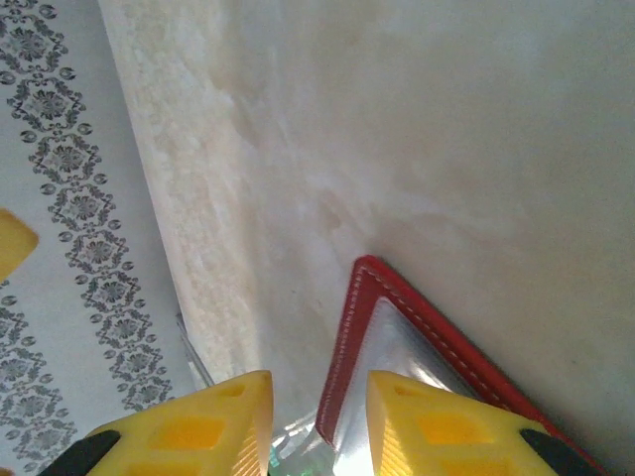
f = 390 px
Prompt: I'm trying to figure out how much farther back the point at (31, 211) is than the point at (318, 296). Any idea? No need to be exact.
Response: 30 cm

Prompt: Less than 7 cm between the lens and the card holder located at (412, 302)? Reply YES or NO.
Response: NO

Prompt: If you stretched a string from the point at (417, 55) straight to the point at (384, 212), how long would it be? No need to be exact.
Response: 4 cm

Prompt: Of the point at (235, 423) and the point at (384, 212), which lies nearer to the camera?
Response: The point at (235, 423)

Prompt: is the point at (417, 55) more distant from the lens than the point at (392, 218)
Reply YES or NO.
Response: NO

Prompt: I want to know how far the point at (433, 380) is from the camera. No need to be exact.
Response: 10 cm

